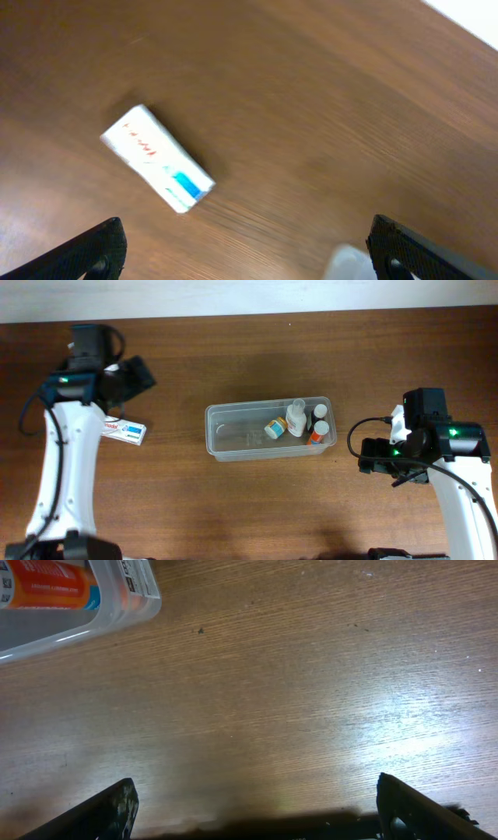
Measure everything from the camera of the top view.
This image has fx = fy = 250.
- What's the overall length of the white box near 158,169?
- 4.9 inches.
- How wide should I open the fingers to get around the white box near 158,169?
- 2.1 inches.
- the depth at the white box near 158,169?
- 10.9 inches.
